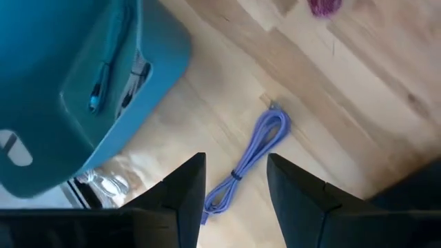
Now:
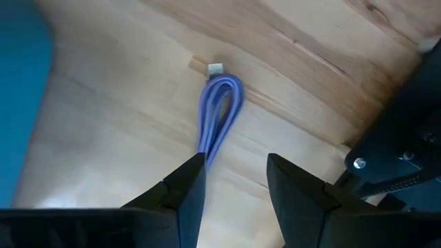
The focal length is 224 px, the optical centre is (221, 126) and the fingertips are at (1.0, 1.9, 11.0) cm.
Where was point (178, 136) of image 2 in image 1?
[234, 141]
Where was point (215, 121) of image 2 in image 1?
[262, 139]
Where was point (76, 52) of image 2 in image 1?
[198, 68]
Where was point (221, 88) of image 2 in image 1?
[274, 118]
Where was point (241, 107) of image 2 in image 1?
[284, 136]
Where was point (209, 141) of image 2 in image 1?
[253, 151]
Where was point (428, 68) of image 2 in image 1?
out of view
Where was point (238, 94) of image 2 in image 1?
[284, 126]
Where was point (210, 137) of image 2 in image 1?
[254, 148]
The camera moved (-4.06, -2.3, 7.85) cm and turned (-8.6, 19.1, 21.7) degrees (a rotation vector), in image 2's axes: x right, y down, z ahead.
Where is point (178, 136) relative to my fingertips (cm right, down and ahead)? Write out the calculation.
Same point in image 1: (234, 141)
Lens distortion: small
With the camera's turn undone = (234, 141) rotated by (8.6, -19.1, -21.7) degrees = (158, 116)
Parallax in x = 158 - 178 = -20 px
Pixels from centre = 158 - 221 = -63 px
Depth = (focal length * move right - pixels from centre * move ahead) / parallax = (224 * (-4.06) - (-63) * 7.85) / (-20) = (-909.44 - (-494.55)) / (-20) = -414.89 / (-20) = 20.7 cm
Right of the camera = (x - centre x) * depth / focal length = (178 - 221) * 20.7 / 224 = -4.0 cm
Down from the camera = (y - centre y) * depth / focal length = (136 - 126) * 20.7 / 224 = 0.9 cm
From the fingertips = (right, down, depth) - fingertips = (-4.0, 0.9, 20.7) - (1.0, 1.9, 11.0) = (-5.0, -1.0, 9.7) cm
If I closed now, would that point be between the fingertips? no
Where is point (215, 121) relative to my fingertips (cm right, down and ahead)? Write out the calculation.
Same point in image 1: (262, 139)
Lens distortion: small
With the camera's turn undone = (262, 139) rotated by (8.6, -19.1, -21.7) degrees = (184, 104)
Parallax in x = 184 - 215 = -31 px
Pixels from centre = 184 - 221 = -37 px
Depth = (focal length * move right - pixels from centre * move ahead) / parallax = (224 * (-4.06) - (-37) * 7.85) / (-31) = (-909.44 - (-290.45)) / (-31) = -618.99 / (-31) = 20.0 cm
Right of the camera = (x - centre x) * depth / focal length = (215 - 221) * 20.0 / 224 = -0.5 cm
Down from the camera = (y - centre y) * depth / focal length = (121 - 126) * 20.0 / 224 = -0.4 cm
From the fingertips = (right, down, depth) - fingertips = (-0.5, -0.4, 20.0) - (1.0, 1.9, 11.0) = (-1.5, -2.3, 9.0) cm
If I closed now, would that point be between the fingertips? no
